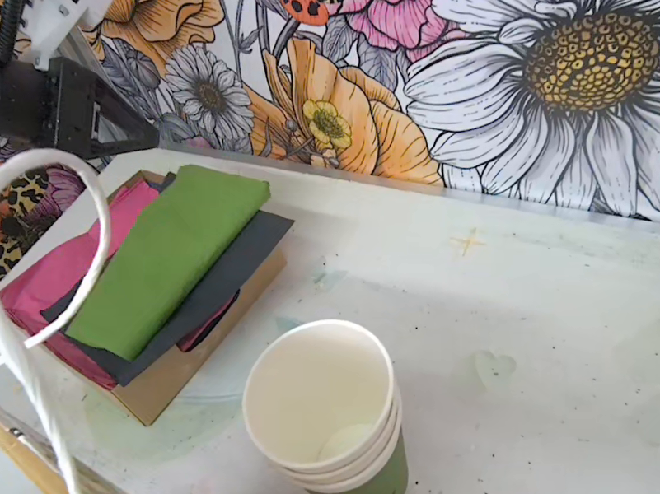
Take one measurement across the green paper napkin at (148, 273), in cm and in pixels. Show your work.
Real size ≈ 20.5 cm
Edge pixels: (89, 345), (231, 174)
Size in the image = √((231 − 89)² + (345 − 174)²) = 222 px
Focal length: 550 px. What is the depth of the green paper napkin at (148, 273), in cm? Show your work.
Depth = focal length × real size / size in the image = 550 × 20.5 / 222 = 50.8 cm
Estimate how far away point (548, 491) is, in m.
0.39
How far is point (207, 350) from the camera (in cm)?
52.0
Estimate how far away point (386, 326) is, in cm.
50.2
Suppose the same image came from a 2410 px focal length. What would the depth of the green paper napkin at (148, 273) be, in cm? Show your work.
Depth = focal length × real size / size in the image = 2410 × 20.5 / 222 = 222.5 cm
